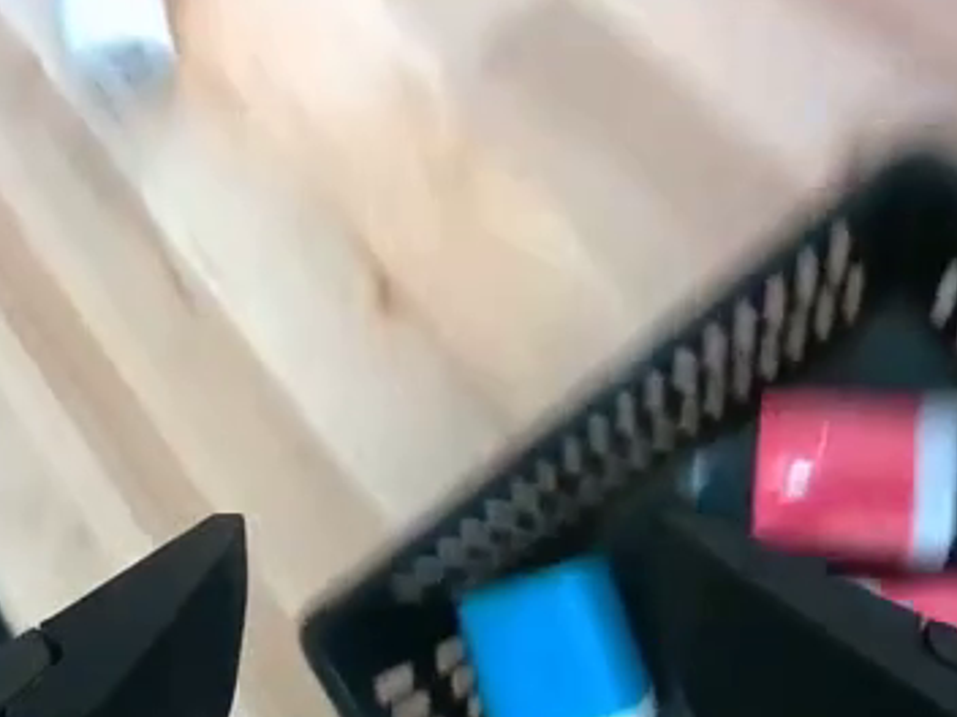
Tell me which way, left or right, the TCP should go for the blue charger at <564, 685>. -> Right
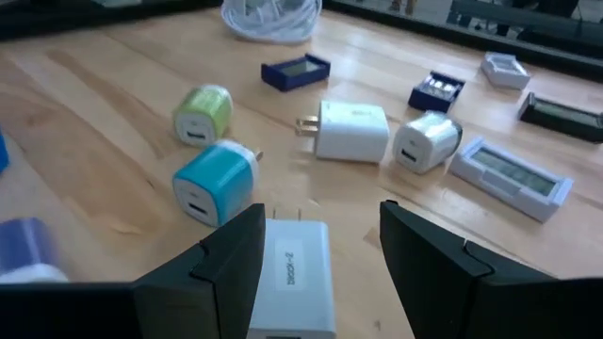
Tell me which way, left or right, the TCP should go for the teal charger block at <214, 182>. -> Left
